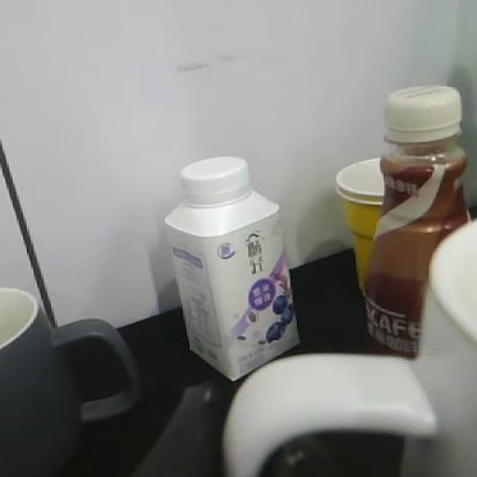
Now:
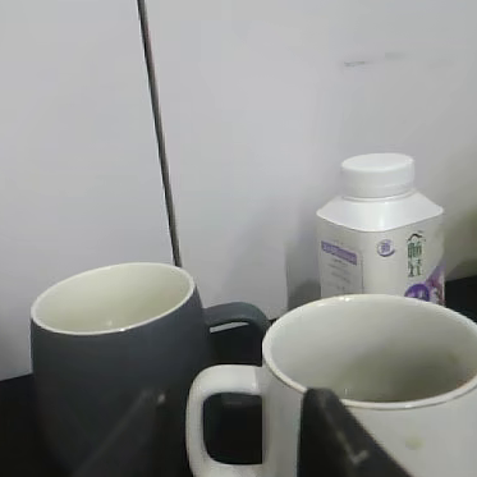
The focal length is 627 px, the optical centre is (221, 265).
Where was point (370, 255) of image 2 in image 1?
[212, 258]
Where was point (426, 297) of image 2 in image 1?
[271, 290]
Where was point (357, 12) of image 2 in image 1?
[187, 18]
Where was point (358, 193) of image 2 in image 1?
[198, 200]
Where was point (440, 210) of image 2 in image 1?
[276, 208]
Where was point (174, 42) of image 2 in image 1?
[3, 62]
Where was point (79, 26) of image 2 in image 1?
out of view
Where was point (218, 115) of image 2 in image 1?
[60, 130]
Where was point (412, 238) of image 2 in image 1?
[250, 238]
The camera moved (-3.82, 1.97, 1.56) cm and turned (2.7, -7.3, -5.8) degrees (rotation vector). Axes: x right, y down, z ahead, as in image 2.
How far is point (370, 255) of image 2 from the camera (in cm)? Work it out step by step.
Match in image 1: (212, 258)
Lens distortion: small
With the camera's turn undone = (212, 258) rotated by (-2.7, 7.3, 5.8) degrees = (291, 291)
Disparity in x = 291 − 370 = -79 px
Pixels from centre = 291 − 221 = 70 px
Depth = (focal length × move right − pixels from centre × move ahead) / disparity = (627 × (-3.82) − 70 × 1.56) / (-79) = (-2395.14 − 109.2) / (-79) = -2504.34 / (-79) = 31.7 cm
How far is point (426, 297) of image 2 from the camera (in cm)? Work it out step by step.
Match in image 1: (271, 290)
Lens distortion: small
With the camera's turn undone = (271, 290) rotated by (-2.7, 7.3, 5.8) degrees = (348, 330)
Disparity in x = 348 − 426 = -78 px
Pixels from centre = 348 − 221 = 127 px
Depth = (focal length × move right − pixels from centre × move ahead) / disparity = (627 × (-3.82) − 127 × 1.56) / (-78) = (-2395.14 − 198.12) / (-78) = -2593.26 / (-78) = 33.2 cm
